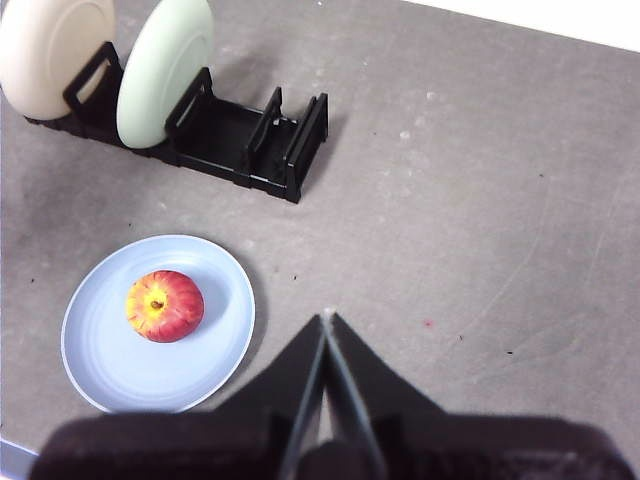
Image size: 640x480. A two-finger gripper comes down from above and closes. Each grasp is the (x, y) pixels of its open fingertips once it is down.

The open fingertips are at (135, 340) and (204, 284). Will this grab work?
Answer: Yes

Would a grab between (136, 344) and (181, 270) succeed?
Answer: Yes

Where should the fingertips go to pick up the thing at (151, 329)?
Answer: [[132, 341], [203, 280]]

